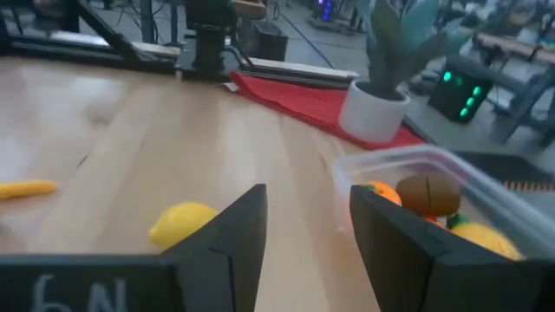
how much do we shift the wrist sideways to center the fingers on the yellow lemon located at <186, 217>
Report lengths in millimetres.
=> About 83 mm to the left, I think.
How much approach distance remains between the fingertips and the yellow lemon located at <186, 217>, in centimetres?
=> Roughly 9.6 cm ahead of the tips.
